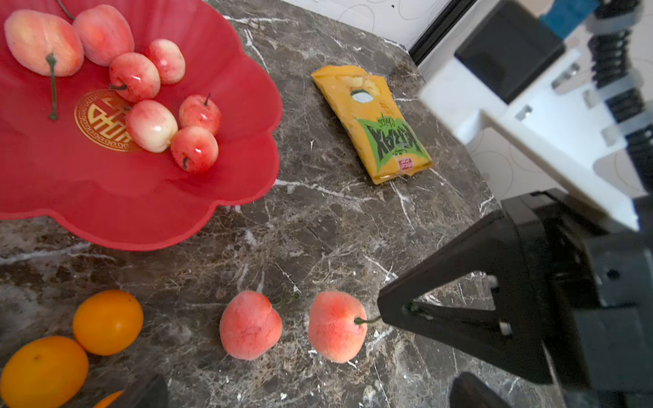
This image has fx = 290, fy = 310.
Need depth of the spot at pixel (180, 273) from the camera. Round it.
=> 21 cm
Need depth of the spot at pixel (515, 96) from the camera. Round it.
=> 12 cm
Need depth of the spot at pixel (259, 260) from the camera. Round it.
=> 25 cm
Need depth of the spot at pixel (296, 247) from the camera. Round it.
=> 28 cm
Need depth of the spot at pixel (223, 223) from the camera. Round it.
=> 25 cm
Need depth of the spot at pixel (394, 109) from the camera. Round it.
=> 49 cm
